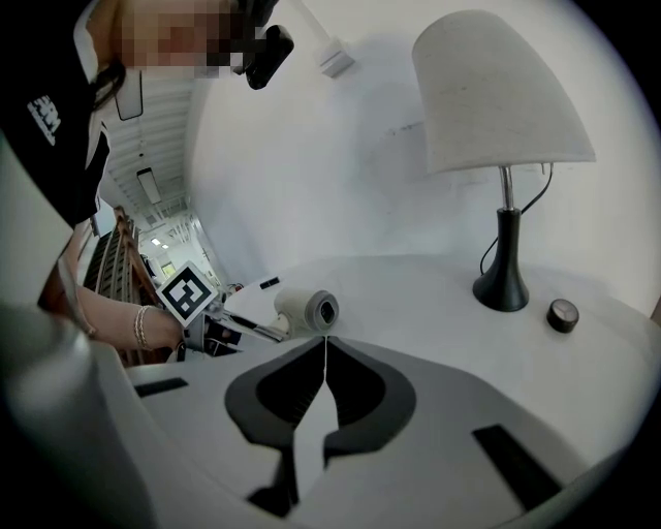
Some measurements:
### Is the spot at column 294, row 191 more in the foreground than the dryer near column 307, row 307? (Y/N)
N.

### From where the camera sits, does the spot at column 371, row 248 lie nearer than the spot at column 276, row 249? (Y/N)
Y.

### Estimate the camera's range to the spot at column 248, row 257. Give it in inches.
51

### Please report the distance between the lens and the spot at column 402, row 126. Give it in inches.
10

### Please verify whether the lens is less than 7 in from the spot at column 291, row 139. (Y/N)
N.

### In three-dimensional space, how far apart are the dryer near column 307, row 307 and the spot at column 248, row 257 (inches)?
49

